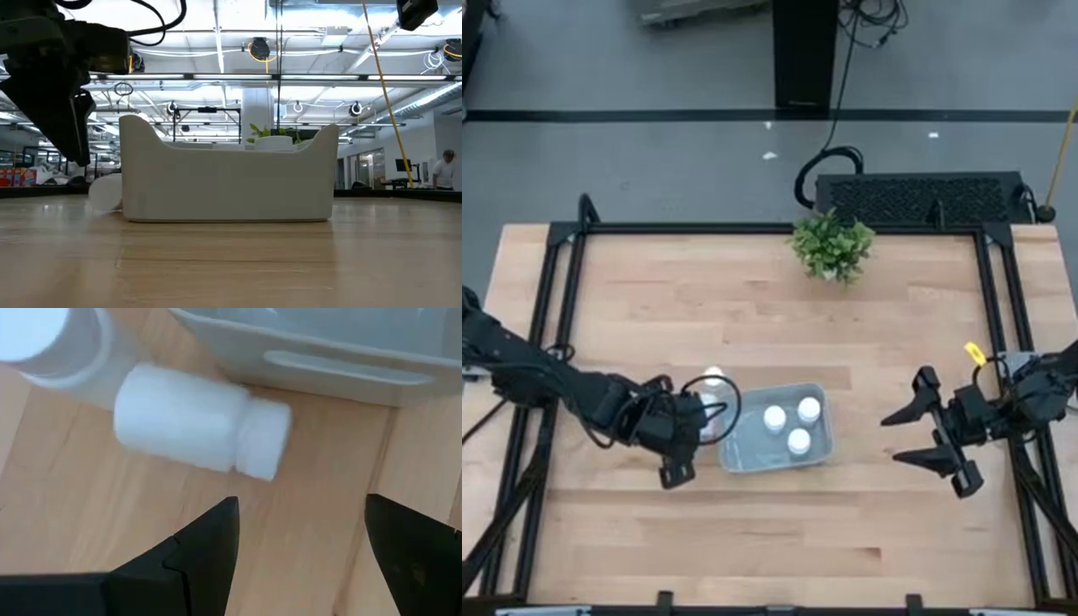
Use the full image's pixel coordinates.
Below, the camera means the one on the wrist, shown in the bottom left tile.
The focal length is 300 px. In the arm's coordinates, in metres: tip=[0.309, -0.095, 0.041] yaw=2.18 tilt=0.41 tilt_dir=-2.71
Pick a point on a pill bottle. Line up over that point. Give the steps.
Pill bottle: at (202, 433)
Going straight down, the gripper lands at: (284, 493)
Error right in the picture ~ -0.037 m
Error up in the picture ~ 0.027 m
Picture right, in the arm's axes = (cos(yaw), sin(yaw)) = (cos(2.18), sin(2.18)) = (-0.572, 0.820)
Picture up, in the arm's axes = (-sin(yaw), cos(yaw)) = (-0.820, -0.572)
Move = error right * picture right + error up * picture up = -0.037 * (-0.572, 0.820) + 0.027 * (-0.820, -0.572) = (-0.001, -0.046) m
Goal = tip + move = (0.309, -0.095) + (-0.001, -0.046) = (0.308, -0.141) m
Length of the move = sqrt((-0.001)**2 + (-0.046)**2) = 0.046 m
Lined up to begin with (within 0.02 m)? 0.046 >= 0.02, so no
